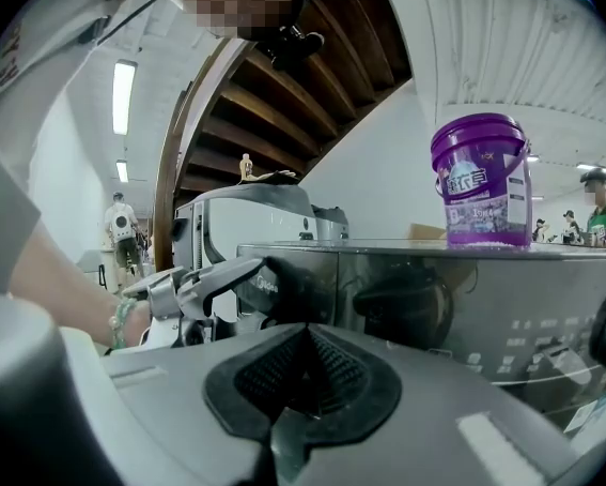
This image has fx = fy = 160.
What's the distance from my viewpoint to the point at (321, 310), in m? About 0.15 m.
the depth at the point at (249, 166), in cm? Approximately 79 cm.
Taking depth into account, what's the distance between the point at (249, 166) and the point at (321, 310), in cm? About 85 cm, straight-line.
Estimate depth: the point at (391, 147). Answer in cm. 129 cm, roughly.
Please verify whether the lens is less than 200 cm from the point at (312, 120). yes
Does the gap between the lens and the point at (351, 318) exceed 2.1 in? yes
